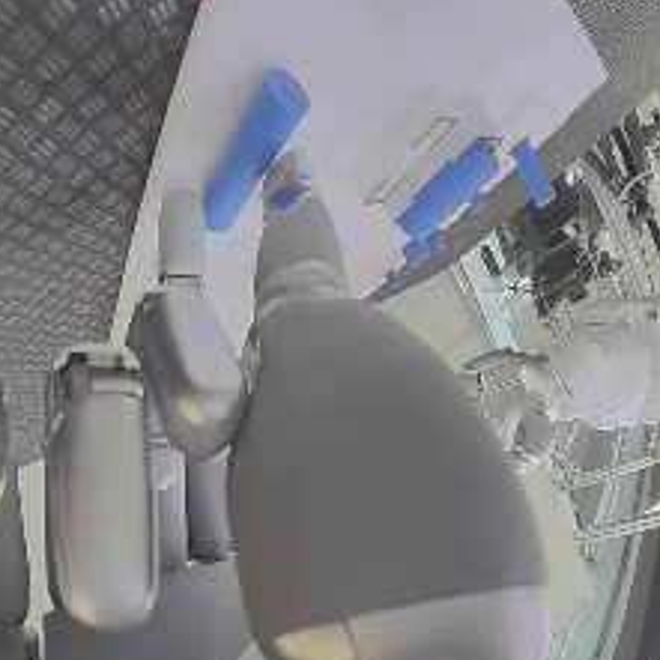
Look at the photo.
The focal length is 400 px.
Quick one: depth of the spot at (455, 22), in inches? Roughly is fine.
It's 5 in away.
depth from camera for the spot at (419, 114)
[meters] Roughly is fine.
0.17 m or so.
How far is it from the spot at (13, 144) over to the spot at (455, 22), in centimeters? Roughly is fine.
15 cm
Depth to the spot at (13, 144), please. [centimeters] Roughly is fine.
It's roughly 8 cm from the lens.
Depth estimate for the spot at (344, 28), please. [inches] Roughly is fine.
The depth is 4 in.
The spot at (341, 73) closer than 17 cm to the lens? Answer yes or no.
yes
